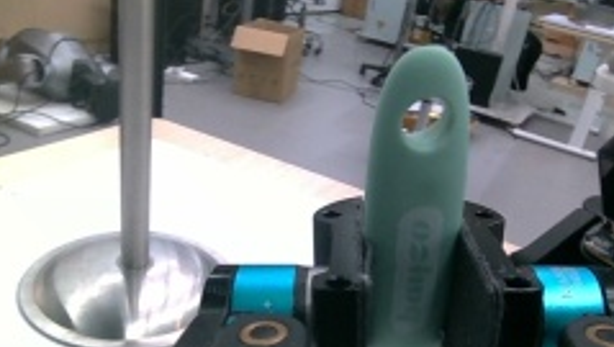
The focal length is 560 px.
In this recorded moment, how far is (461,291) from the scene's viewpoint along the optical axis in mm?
90

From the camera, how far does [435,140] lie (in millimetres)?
88

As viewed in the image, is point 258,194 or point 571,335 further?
point 258,194

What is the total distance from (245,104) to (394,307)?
114.18 inches

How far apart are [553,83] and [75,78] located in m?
3.217

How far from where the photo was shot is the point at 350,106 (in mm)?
3225

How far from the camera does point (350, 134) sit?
2.765 m

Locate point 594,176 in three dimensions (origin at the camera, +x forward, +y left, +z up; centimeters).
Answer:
(289.0, -154.8, -1.2)

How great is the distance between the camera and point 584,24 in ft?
10.060

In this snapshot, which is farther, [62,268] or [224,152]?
[224,152]

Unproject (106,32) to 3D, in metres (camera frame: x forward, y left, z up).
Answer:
(3.224, 1.090, 0.767)

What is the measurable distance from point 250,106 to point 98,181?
240.7cm

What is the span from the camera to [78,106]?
243.8 cm

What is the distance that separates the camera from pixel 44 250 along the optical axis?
1.436ft

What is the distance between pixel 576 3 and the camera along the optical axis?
3235 millimetres

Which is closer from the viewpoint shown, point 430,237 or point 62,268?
point 430,237

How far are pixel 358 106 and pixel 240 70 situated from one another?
709mm

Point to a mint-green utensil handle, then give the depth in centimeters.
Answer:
(417, 232), 9.2 centimeters
